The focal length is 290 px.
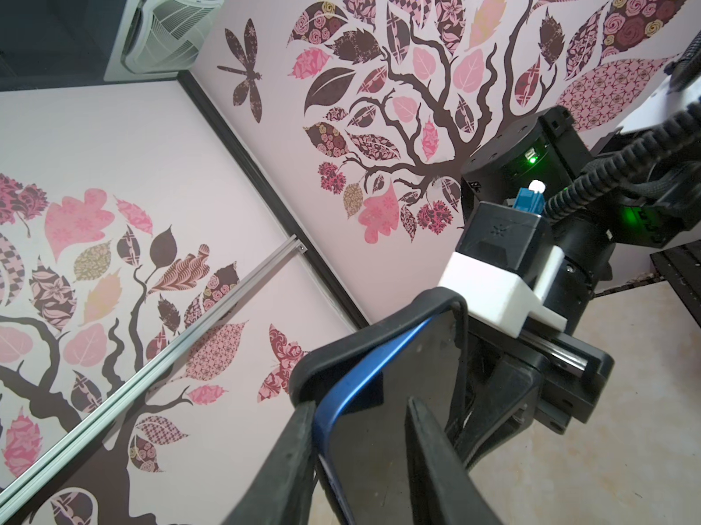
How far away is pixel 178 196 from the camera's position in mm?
716

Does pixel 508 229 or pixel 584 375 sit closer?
pixel 508 229

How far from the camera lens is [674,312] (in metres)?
0.456

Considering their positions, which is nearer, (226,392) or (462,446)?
(462,446)

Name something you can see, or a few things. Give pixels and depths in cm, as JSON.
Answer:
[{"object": "black phone case", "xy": [344, 350], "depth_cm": 9.5}]

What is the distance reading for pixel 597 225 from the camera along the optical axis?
8.07 inches

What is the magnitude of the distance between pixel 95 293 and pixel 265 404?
41.1 cm

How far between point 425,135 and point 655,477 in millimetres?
607

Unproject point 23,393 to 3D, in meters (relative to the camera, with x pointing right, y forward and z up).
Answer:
(-0.483, 0.459, -0.181)

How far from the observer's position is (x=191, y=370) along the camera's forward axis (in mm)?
630

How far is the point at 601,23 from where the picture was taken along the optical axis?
17.26 inches

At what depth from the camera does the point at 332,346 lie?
3.88 inches

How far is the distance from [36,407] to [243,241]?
46.7cm

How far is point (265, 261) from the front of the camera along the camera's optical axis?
2.603 ft

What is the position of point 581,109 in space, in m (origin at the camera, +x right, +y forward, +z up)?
(0.410, 0.499, 0.256)

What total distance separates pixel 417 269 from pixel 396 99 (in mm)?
407

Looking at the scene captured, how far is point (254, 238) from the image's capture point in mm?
839

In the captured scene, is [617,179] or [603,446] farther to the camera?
[603,446]
